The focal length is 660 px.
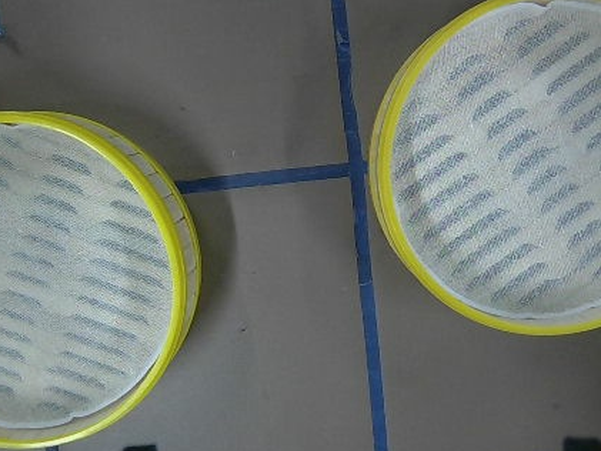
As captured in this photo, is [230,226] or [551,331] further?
[230,226]

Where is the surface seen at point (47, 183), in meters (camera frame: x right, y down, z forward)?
(-0.172, -0.029, 0.453)

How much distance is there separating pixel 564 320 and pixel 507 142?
129mm

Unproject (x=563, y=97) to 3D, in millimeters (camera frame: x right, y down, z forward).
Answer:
(178, -87, 447)

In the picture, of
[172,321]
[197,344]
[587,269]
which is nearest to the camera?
[172,321]

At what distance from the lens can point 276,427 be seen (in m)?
0.51

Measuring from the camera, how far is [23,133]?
0.44 m

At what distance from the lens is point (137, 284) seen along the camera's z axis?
46.1 centimetres

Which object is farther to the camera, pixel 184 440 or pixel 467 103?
pixel 184 440

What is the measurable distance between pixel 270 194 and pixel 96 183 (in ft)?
0.40

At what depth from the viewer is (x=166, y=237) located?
42.0 centimetres

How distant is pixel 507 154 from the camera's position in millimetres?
454

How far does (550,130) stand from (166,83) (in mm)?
270

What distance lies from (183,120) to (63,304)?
0.507 feet

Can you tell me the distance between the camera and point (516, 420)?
504mm

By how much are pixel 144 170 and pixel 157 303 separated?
92 millimetres

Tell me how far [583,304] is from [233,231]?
0.827ft

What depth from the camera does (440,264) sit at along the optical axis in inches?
18.18

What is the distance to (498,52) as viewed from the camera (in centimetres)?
44.2

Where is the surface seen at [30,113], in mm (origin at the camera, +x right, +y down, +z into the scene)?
(-175, -73, 430)

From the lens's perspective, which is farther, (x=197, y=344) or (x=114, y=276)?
(x=197, y=344)

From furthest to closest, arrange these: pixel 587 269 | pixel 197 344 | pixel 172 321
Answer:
pixel 197 344
pixel 587 269
pixel 172 321

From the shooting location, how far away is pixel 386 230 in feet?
1.54
